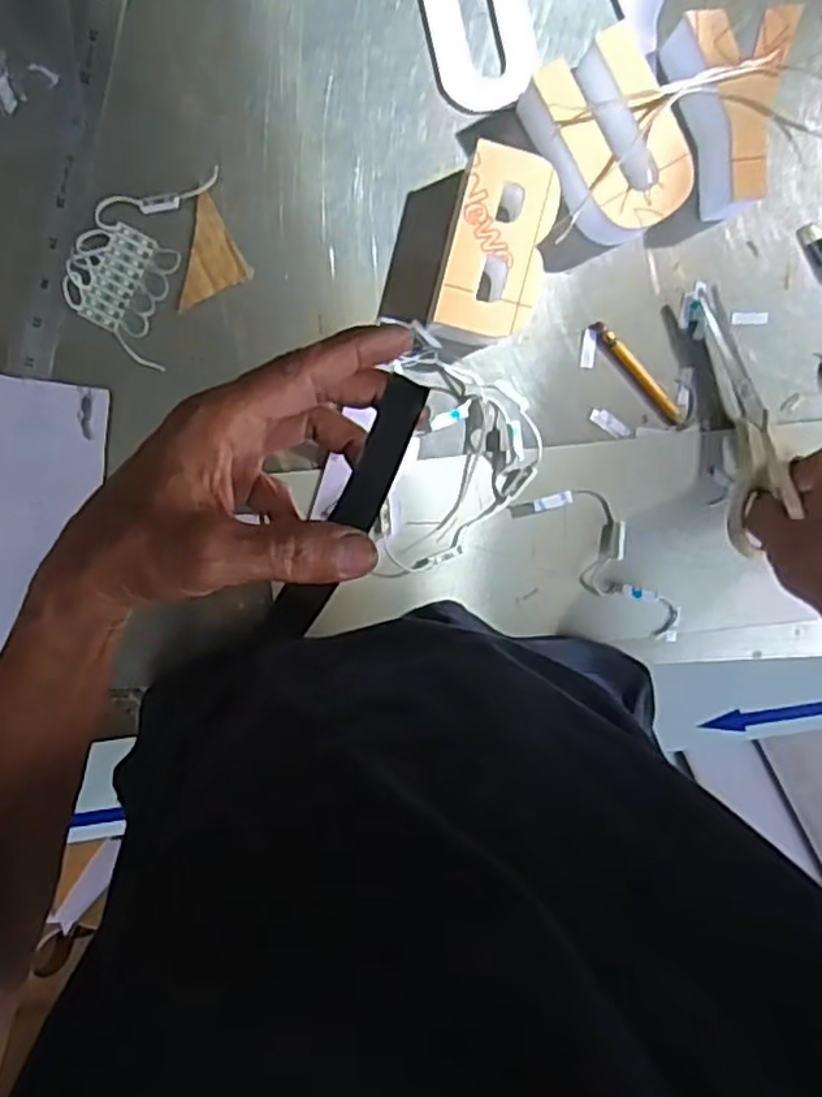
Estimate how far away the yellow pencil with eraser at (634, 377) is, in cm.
52.3
